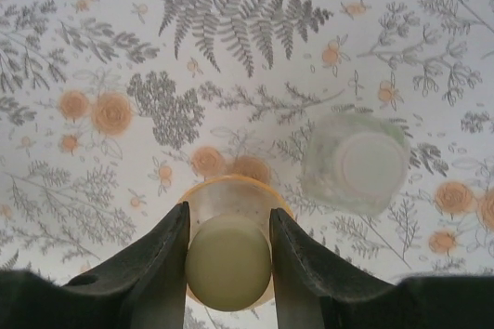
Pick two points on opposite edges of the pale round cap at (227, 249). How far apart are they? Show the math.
Actual span ≈ 3.3 cm
Edge pixels: (227, 215), (227, 310)
Apparent span = 310 − 215 = 95 px
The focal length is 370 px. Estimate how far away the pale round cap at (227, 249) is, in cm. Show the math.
Depth = focal length × actual span ÷ apparent span = 370 × 3.3 ÷ 95 = 12.9 cm
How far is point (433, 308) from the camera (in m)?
0.034
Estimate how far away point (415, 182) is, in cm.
31.2
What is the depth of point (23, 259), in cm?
37.6
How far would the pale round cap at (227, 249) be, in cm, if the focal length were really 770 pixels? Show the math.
Depth = focal length × actual span ÷ apparent span = 770 × 3.3 ÷ 95 = 26.7 cm
